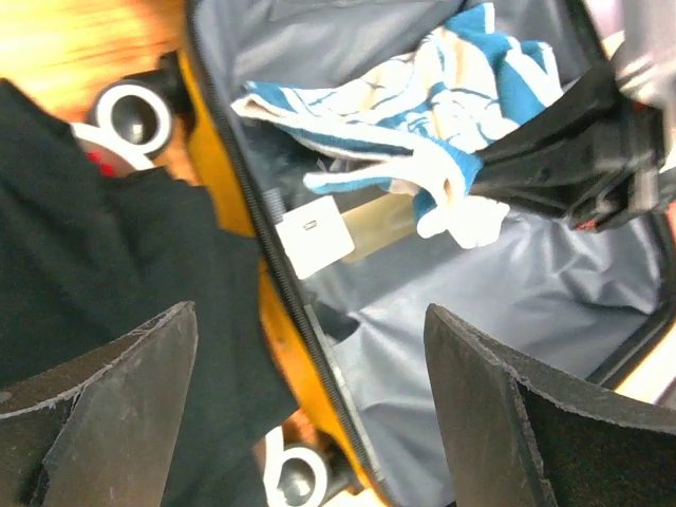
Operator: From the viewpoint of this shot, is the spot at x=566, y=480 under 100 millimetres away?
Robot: Yes.
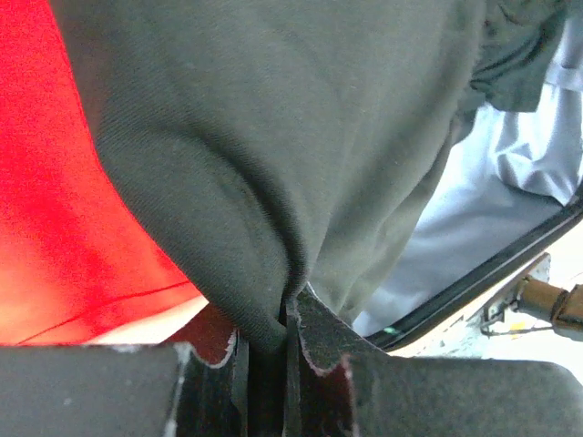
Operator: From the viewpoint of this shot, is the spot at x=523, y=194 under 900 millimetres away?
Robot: Yes.
